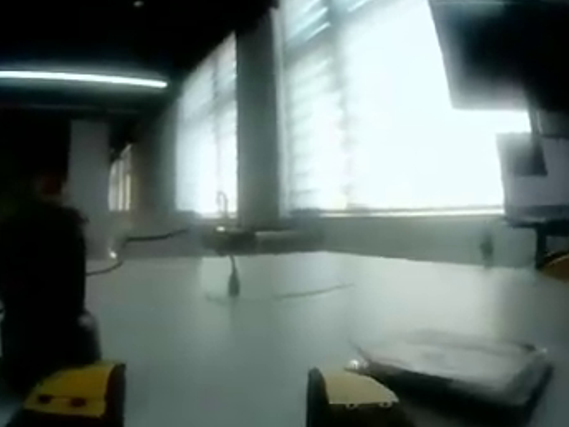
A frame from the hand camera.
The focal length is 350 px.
* **camera proximity the spot at pixel <449, 19> vs the spot at pixel <339, 396>:** the spot at pixel <339, 396>
* **depth to the spot at pixel <290, 194>:** 92.4 inches
* **depth order the spot at pixel <316, 199> vs the spot at pixel <343, 384> - farther:** the spot at pixel <316, 199>
* **distance between the spot at pixel <343, 384> and the spot at pixel <339, 396>:** 0.3 inches
* **the spot at pixel <305, 153> distance from viewpoint:** 87.2 inches
* **3D distance between the spot at pixel <492, 96> and the spot at pixel <290, 194>:** 63.9 inches
* **the spot at pixel <492, 96> z-depth:** 33.2 inches
* **straight-line distance the spot at pixel <316, 199> to the spot at pixel <449, 19>:** 55.0 inches
